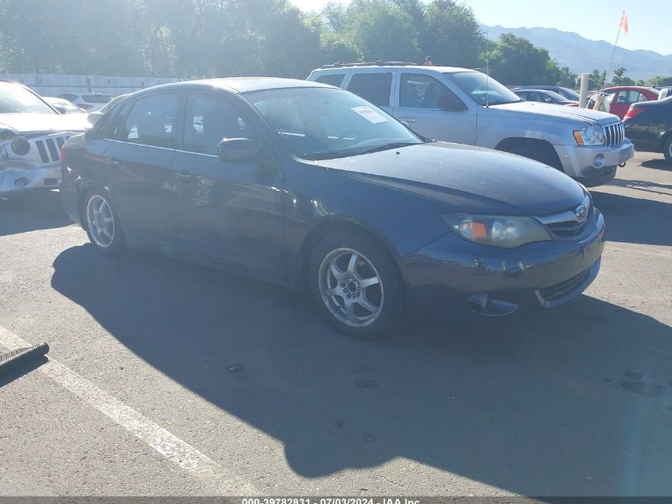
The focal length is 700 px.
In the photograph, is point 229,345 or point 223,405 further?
point 229,345

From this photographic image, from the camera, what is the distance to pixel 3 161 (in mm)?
8677

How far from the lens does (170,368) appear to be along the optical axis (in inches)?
167

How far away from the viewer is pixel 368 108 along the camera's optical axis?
590 centimetres

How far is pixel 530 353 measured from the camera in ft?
14.1

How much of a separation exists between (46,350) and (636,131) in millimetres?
12051

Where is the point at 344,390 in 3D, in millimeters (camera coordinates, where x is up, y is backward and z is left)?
(-773, -3889, -46)

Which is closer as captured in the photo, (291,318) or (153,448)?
(153,448)

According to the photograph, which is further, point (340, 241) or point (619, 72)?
point (619, 72)

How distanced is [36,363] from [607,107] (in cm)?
1905

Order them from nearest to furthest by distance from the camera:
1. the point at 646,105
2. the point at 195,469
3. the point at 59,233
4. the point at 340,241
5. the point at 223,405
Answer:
the point at 195,469
the point at 223,405
the point at 340,241
the point at 59,233
the point at 646,105

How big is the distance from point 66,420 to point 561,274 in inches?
115

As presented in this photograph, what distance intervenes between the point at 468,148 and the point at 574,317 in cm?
154

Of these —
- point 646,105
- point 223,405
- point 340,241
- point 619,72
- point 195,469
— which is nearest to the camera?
point 195,469

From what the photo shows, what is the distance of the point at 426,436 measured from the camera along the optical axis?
3.39 metres

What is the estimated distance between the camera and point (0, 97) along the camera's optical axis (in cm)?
985

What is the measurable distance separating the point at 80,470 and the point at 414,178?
8.26ft

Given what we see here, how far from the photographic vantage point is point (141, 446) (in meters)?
3.39

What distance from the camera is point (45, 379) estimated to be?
4.14 metres

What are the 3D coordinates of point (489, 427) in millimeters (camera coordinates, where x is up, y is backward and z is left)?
(-865, -3453, -759)

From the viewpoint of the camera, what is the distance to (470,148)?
5.46 metres

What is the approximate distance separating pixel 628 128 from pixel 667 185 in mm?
2818

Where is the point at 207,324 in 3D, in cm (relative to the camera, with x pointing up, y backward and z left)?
(-51, -496, 91)
